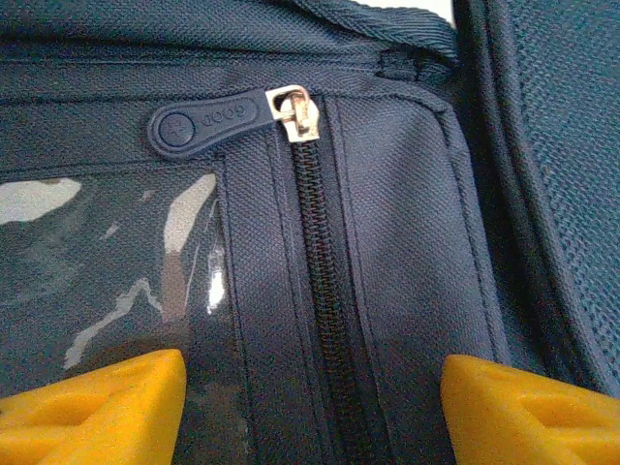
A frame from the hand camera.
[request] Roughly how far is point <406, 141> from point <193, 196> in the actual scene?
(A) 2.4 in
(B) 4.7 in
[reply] A
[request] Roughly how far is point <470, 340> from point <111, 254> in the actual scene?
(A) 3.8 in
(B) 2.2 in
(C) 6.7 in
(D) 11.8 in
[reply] A
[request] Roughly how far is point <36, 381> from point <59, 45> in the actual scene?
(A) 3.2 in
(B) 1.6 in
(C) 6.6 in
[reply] A
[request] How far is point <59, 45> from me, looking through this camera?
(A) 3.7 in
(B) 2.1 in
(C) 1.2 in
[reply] A
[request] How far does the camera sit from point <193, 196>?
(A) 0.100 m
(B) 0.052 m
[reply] A
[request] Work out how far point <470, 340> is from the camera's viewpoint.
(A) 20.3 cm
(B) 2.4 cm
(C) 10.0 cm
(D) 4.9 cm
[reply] C
